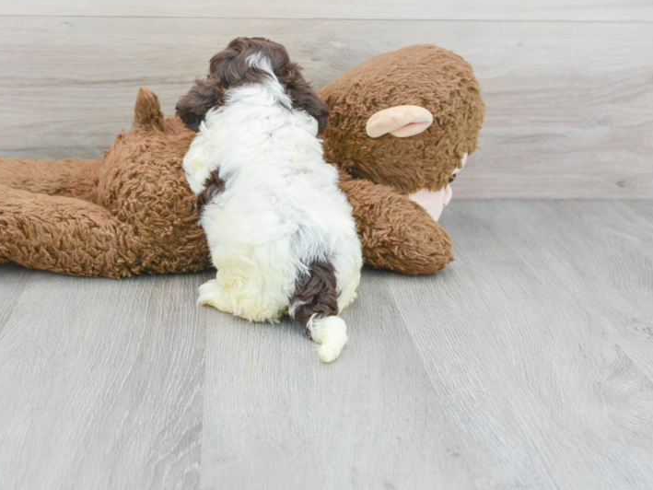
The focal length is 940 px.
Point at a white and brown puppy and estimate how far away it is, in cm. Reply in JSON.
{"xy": [271, 195], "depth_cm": 76.7}
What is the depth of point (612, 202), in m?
1.090
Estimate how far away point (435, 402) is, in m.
0.684
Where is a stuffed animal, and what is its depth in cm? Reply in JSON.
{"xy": [156, 198], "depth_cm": 82.3}
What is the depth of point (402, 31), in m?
0.998
